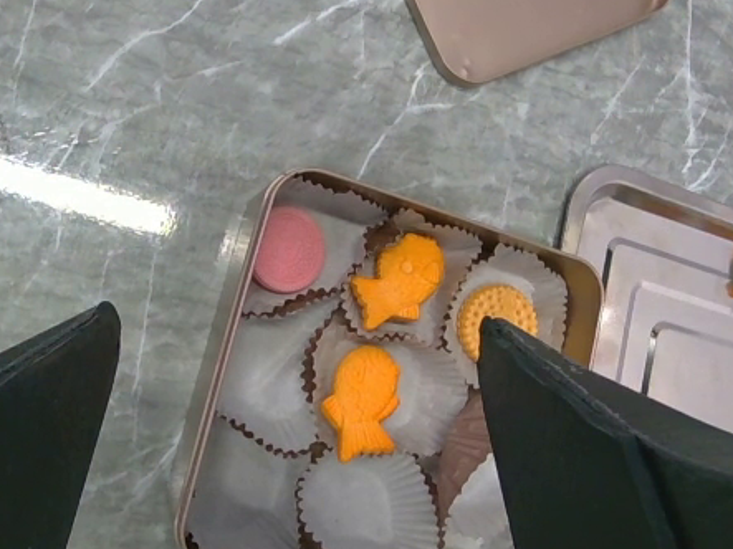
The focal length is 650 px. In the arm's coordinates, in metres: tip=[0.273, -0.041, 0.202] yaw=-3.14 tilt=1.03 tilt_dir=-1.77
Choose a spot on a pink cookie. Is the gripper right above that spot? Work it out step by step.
Pink cookie: pixel (288, 263)
Going straight down, the gripper lands at: (195, 326)
Gap right in the picture ≈ 0.042 m
Gap up in the picture ≈ 0.032 m
Picture right, in the arm's axes = (cos(yaw), sin(yaw)) = (cos(-3.14), sin(-3.14)) = (-1.000, -0.002)
Picture up, in the arm's axes = (-sin(yaw), cos(yaw)) = (0.002, -1.000)
Move = gap right × picture right + gap up × picture up = 0.042 × (-1.000, -0.002) + 0.032 × (0.002, -1.000) = (-0.042, -0.032) m
Target = tip + move = (0.273, -0.041) + (-0.042, -0.032) = (0.231, -0.073) m
Distance to move = √((-0.042)² + (-0.032)²) = 0.053 m
Lined up (within 0.02 m)? 0.053 ≥ 0.02, so no
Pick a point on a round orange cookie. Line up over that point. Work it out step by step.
Round orange cookie: pixel (507, 303)
Going straight down, the gripper lands at: (195, 326)
Gap right in the picture ≈ 0.171 m
Gap up in the picture ≈ 0.015 m
Picture right, in the arm's axes = (cos(yaw), sin(yaw)) = (cos(-3.14), sin(-3.14)) = (-1.000, -0.002)
Picture up, in the arm's axes = (-sin(yaw), cos(yaw)) = (0.002, -1.000)
Move = gap right × picture right + gap up × picture up = 0.171 × (-1.000, -0.002) + 0.015 × (0.002, -1.000) = (-0.171, -0.015) m
Target = tip + move = (0.273, -0.041) + (-0.171, -0.015) = (0.102, -0.056) m
Distance to move = √((-0.171)² + (-0.015)²) = 0.172 m
Lined up before the move (within 0.02 m)? 0.172 ≥ 0.02, so no
